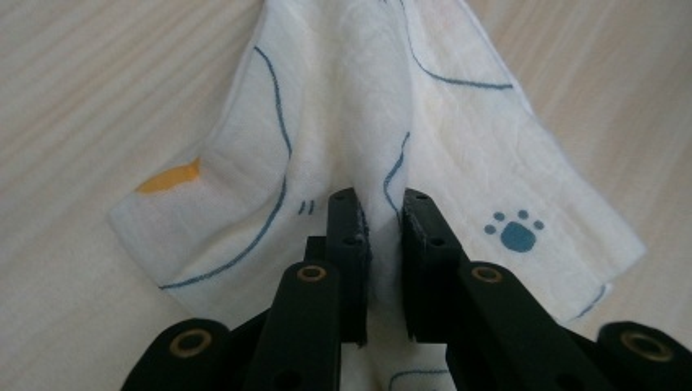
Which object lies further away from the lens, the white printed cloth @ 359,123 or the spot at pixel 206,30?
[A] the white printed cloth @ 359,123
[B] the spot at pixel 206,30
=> B
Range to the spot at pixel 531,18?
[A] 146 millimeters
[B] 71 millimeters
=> A
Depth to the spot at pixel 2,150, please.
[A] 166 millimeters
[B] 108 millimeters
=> B
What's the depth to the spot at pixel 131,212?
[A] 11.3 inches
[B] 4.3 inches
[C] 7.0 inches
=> B
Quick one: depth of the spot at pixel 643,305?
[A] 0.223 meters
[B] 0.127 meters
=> B
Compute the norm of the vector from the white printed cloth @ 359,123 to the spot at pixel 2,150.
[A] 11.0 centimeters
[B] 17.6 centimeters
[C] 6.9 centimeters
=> A
